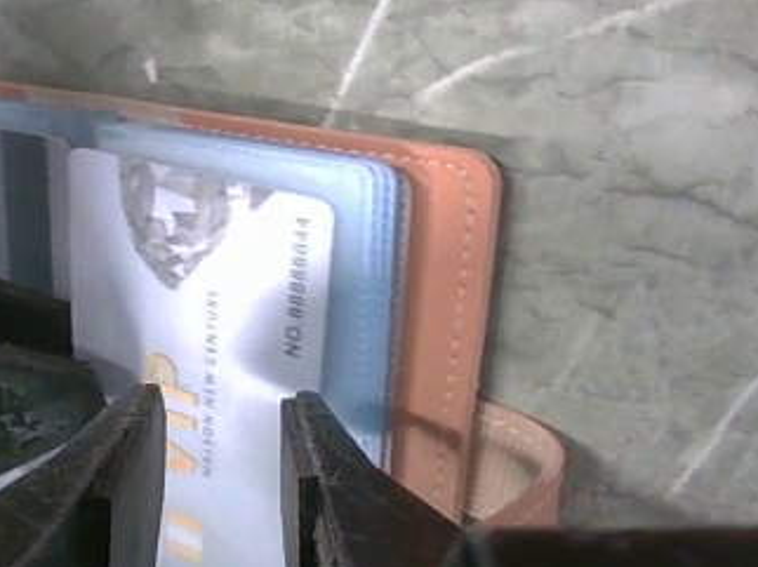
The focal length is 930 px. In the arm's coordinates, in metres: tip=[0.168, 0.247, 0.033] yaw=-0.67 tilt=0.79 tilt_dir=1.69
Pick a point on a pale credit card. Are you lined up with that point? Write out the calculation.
Pale credit card: pixel (201, 274)
Where the gripper would land if it went straight down: (301, 358)
Offset right in the image ≈ -0.021 m
Offset up in the image ≈ 0.012 m
Image right, in the arm's axes = (cos(yaw), sin(yaw)) = (cos(-0.67), sin(-0.67)) = (0.784, -0.621)
Image up, in the arm's axes = (-sin(yaw), cos(yaw)) = (0.621, 0.784)
Move = offset right × image right + offset up × image up = -0.021 × (0.784, -0.621) + 0.012 × (0.621, 0.784) = (-0.009, 0.022) m
Goal = tip + move = (0.168, 0.247) + (-0.009, 0.022) = (0.159, 0.269) m
Distance to move = √((-0.009)² + 0.022²) = 0.024 m
Lined up (within 0.02 m)? 0.024 ≥ 0.02, so no
